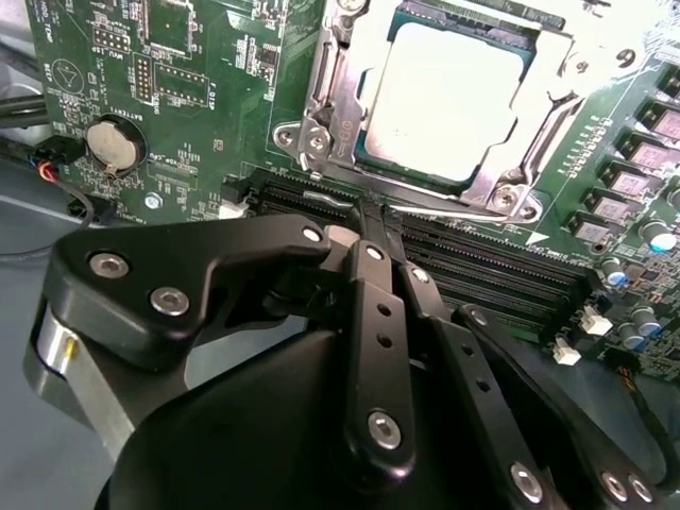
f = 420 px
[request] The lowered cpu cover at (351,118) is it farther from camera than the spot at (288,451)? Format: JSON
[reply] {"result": true}
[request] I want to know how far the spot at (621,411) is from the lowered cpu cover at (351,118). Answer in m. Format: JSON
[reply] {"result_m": 0.166}
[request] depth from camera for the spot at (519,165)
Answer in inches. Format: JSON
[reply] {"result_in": 5.6}
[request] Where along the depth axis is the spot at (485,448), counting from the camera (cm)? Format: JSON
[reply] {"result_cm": 6.9}
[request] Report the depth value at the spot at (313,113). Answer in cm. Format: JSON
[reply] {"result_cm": 14.2}
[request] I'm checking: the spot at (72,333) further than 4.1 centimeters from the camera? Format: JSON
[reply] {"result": true}
